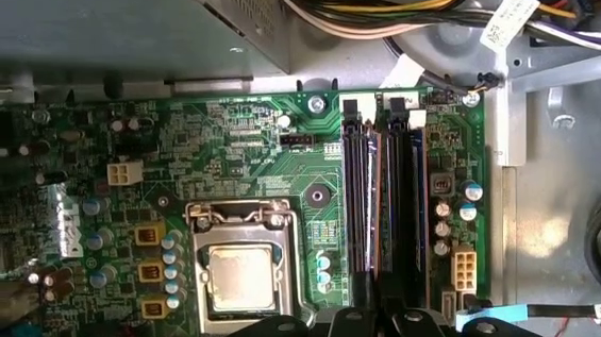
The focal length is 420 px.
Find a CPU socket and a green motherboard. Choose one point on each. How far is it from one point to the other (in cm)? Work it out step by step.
CPU socket: at (247, 259), depth ≈ 20.1 cm
Green motherboard: at (156, 209), depth ≈ 20.4 cm
Gap in the image plane ≈ 5.1 cm
Depth gap = 20.4 - 20.1 = 0.3 cm
Distance = √(gap in the image plane² + depth gap²) = √(5.1² + 0.3²) = 5.1 cm
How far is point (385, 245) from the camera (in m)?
0.18
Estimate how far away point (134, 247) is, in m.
0.20
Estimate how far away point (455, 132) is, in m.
0.20
